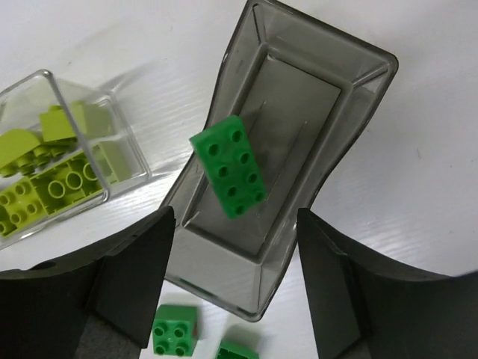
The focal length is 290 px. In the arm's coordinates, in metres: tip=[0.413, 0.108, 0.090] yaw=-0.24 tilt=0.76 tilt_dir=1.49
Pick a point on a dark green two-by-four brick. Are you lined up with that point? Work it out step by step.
Dark green two-by-four brick: at (228, 167)
Where the gripper would land if lowered vertically: (240, 206)
Gap right in the picture ≈ -0.006 m
Gap up in the picture ≈ 0.023 m
Picture right, in the arm's axes = (cos(yaw), sin(yaw)) = (cos(-0.24), sin(-0.24)) = (0.971, -0.238)
Picture up, in the arm's axes = (-sin(yaw), cos(yaw)) = (0.238, 0.971)
Move = gap right × picture right + gap up × picture up = -0.006 × (0.971, -0.238) + 0.023 × (0.238, 0.971) = (0.000, 0.024) m
New position = tip + move = (0.413, 0.108) + (0.000, 0.024) = (0.413, 0.132) m
Length of the move = √(0.000² + 0.024²) = 0.024 m
Lined up (within 0.02 m)? 0.024 ≥ 0.02, so no
